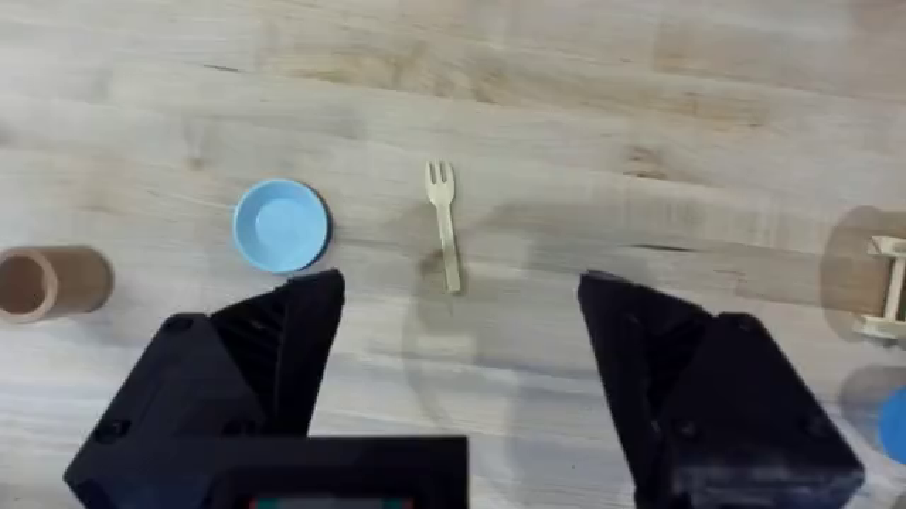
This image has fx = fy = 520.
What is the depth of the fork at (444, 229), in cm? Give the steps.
Real size ≈ 11.3 cm
Endpoints: (437, 161), (452, 293)
Size in the image = √((452 - 437)² + (293 - 161)²) = 133 px
Depth = focal length × real size / size in the image = 520 × 11.3 / 133 = 44.2 cm
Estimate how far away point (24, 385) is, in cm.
44.3
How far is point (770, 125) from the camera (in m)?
0.444
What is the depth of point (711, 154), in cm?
44.4
